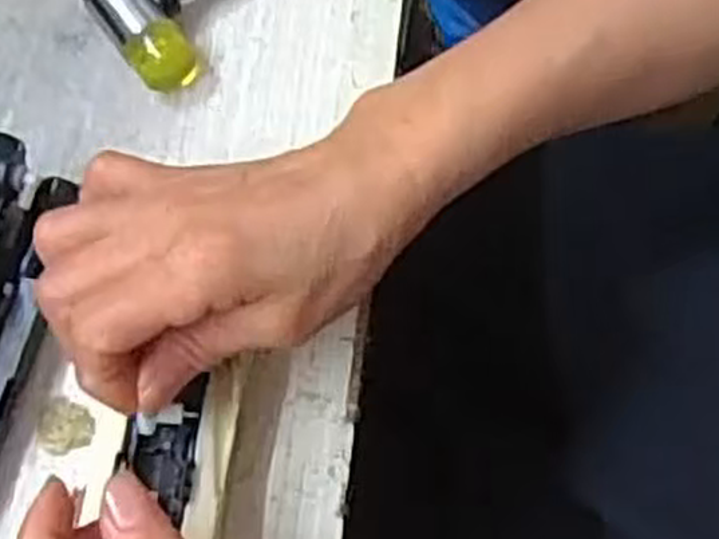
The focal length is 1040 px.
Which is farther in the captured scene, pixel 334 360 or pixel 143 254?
pixel 334 360

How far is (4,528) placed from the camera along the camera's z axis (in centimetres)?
36.2

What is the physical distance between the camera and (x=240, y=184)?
31.5 cm

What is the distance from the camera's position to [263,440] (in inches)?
14.59

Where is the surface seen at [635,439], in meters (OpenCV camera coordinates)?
(0.108, 0.066, 0.411)

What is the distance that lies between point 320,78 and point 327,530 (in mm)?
173

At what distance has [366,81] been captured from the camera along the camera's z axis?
41.4 cm

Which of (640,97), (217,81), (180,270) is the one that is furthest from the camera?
(217,81)

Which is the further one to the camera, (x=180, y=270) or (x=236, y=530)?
(x=236, y=530)

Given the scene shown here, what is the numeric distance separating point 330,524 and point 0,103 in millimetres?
208

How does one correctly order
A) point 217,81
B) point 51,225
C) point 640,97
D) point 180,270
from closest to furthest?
point 180,270
point 51,225
point 640,97
point 217,81

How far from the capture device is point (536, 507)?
50.5 centimetres

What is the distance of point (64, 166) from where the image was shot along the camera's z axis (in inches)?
15.99

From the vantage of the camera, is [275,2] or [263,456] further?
[275,2]

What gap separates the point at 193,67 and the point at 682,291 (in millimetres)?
209

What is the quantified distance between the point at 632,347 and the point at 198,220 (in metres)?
0.211

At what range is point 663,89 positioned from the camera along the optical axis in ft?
1.169

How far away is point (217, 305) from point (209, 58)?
149 mm

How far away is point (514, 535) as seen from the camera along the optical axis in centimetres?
50.3

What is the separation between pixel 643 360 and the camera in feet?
1.373

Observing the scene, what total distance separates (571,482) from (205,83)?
23.4 cm

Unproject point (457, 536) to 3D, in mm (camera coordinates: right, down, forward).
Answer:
(46, 126, 504)

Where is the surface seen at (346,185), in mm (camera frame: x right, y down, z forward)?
(-4, -25, 314)
